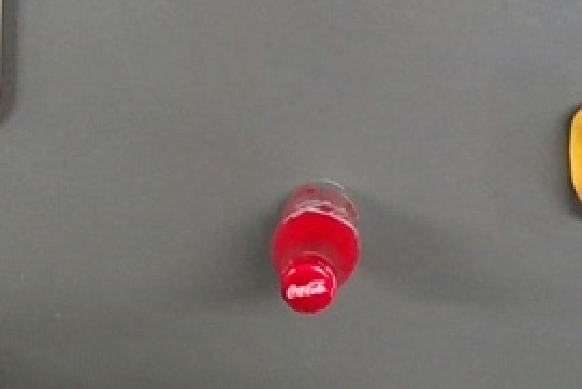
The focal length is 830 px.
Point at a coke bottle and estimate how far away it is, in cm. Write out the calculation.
Position in the image: (316, 250)
Edge pixels: (271, 248), (359, 248)
Size in pixels = 359 - 271 = 88 px
Real size ~ 5.2 cm
Distance from the camera = focal length * real size / size in pixels = 830 * 5.2 / 88 = 49.0 cm
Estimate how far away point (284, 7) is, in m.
0.588
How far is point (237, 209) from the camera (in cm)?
60.6
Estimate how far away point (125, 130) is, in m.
0.600
